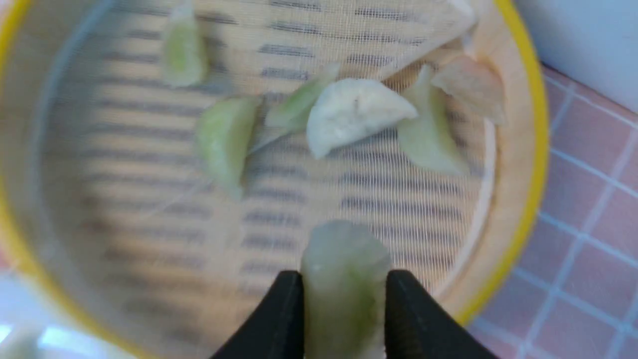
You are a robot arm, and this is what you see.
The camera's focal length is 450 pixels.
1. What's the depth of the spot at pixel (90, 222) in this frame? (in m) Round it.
Roughly 0.23 m from the viewpoint.
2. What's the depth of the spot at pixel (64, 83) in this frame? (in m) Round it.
Roughly 0.25 m from the viewpoint.
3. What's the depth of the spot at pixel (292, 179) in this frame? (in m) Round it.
Roughly 0.25 m from the viewpoint.
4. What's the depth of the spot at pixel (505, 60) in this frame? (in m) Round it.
Roughly 0.24 m from the viewpoint.
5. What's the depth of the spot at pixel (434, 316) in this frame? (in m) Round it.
Roughly 0.09 m from the viewpoint.
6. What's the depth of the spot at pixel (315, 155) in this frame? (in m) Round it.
Roughly 0.25 m from the viewpoint.
